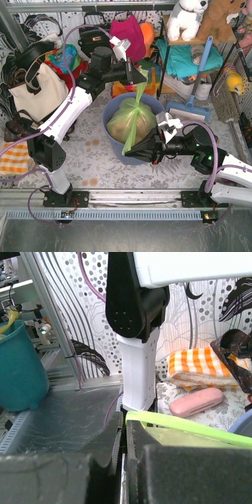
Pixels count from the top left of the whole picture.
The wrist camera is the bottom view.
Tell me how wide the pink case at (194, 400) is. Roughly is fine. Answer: 6 centimeters
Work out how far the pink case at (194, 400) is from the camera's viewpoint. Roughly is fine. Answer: 64 centimeters
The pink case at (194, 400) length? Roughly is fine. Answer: 17 centimeters
